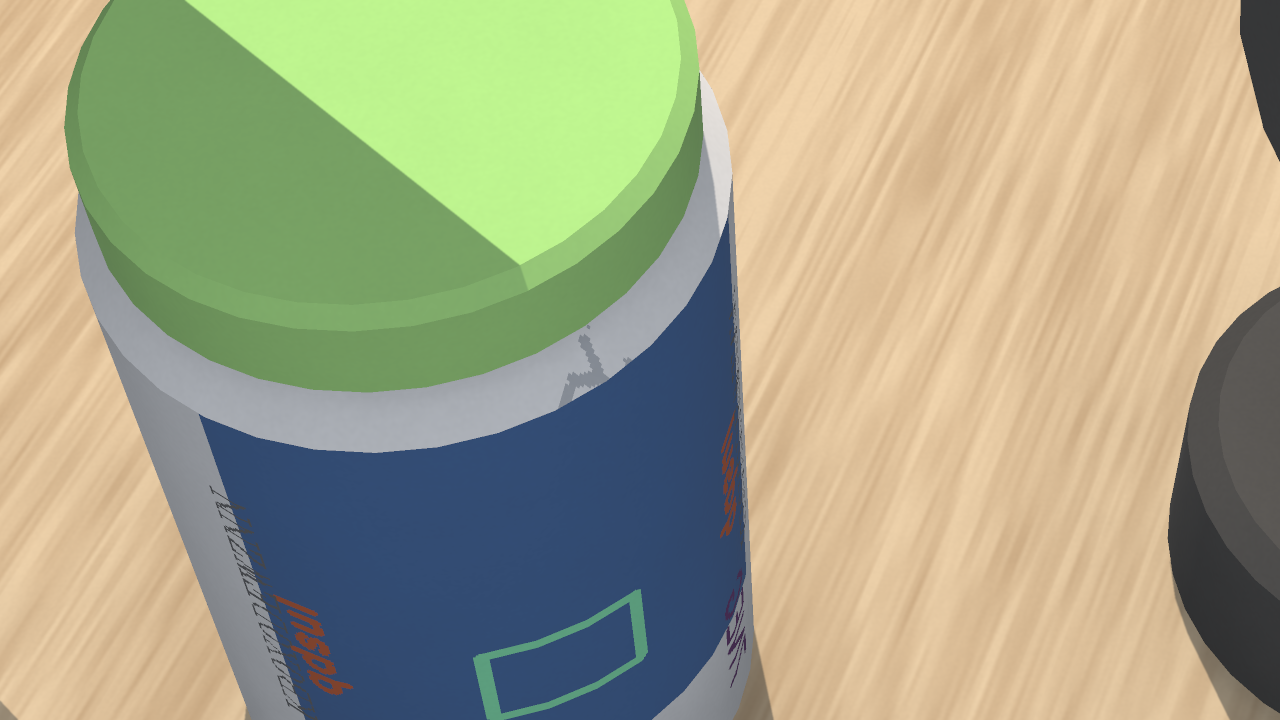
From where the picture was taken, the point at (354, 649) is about 31.3 centimetres away.
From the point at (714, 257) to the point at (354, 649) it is 7.0 centimetres.
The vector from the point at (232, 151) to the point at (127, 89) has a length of 1.7 centimetres.
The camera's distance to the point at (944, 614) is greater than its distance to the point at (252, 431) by 11.1 centimetres.
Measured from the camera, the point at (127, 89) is 28.3 centimetres away.
